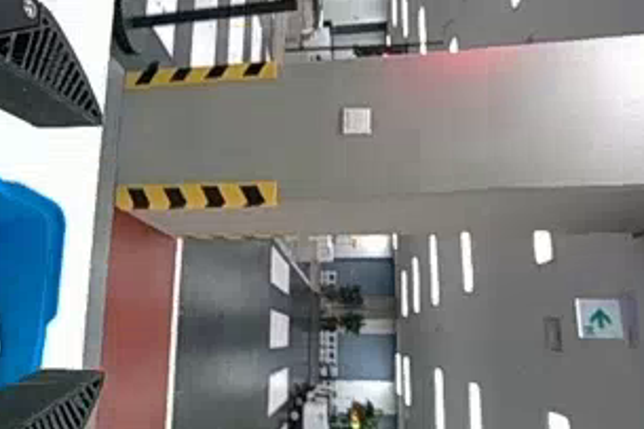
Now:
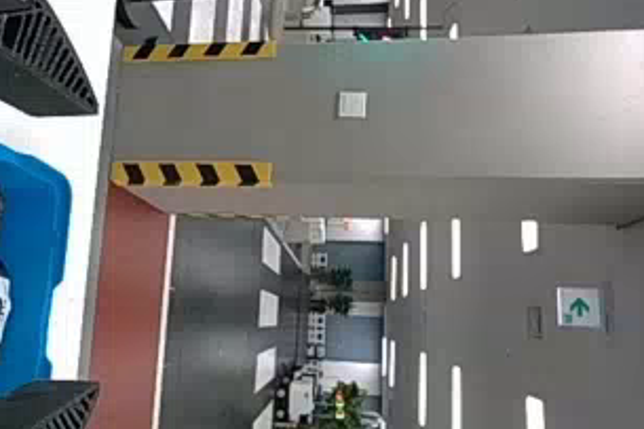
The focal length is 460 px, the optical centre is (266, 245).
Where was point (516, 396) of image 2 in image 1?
[537, 412]
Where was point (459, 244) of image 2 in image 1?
[470, 257]
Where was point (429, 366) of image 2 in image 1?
[445, 383]
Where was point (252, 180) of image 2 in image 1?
[257, 201]
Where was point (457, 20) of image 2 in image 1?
[456, 34]
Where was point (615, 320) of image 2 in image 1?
[638, 330]
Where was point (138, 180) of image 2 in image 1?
[143, 205]
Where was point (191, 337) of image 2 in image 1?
[199, 359]
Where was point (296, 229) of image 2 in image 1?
[304, 248]
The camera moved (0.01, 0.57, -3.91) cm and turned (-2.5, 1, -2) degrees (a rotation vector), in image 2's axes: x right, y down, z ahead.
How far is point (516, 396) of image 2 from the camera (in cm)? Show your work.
Same point in image 1: (537, 412)
Lens distortion: small
Without the rotation = (537, 412) rotated by (2.5, -1, 2) degrees = (517, 397)
Disparity in x = 517 - 516 = 1 px, too small to triangulate
Depth: about 403.2 cm
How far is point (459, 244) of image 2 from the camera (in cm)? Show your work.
Same point in image 1: (470, 257)
Lens distortion: small
Without the rotation = (470, 257) rotated by (2.5, -1, 2) degrees = (460, 244)
Disparity in x = 460 - 459 = 1 px, too small to triangulate
Depth: about 631.9 cm
